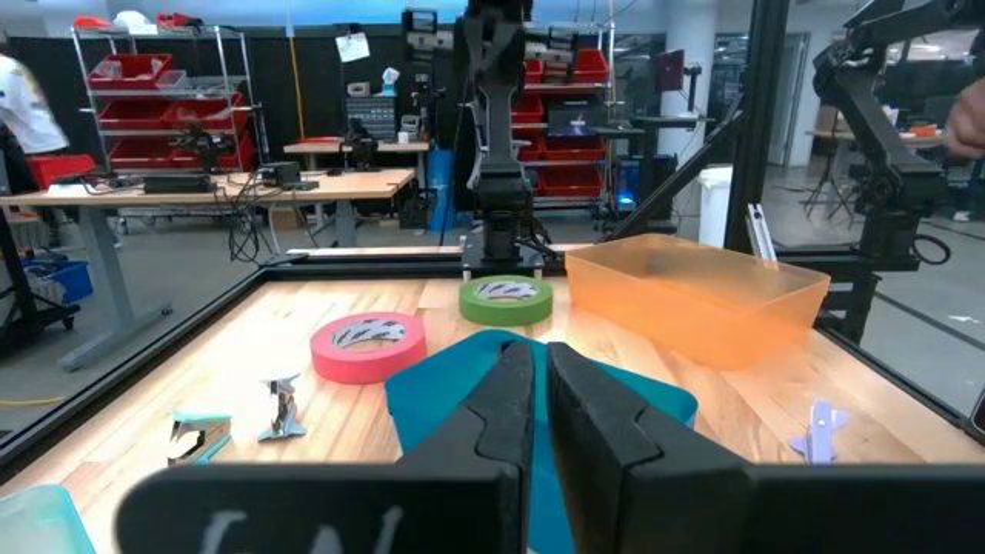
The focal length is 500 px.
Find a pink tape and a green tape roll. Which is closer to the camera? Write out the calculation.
Pink tape: pixel (354, 368), depth: about 46.9 cm
Green tape roll: pixel (487, 308), depth: about 59.2 cm
Comparison: 46.9 < 59.2
Closer: pink tape
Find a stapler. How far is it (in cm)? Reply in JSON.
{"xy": [207, 423], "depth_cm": 40.6}
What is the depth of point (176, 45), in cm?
413.4
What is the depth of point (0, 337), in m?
2.350
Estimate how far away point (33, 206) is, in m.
2.144
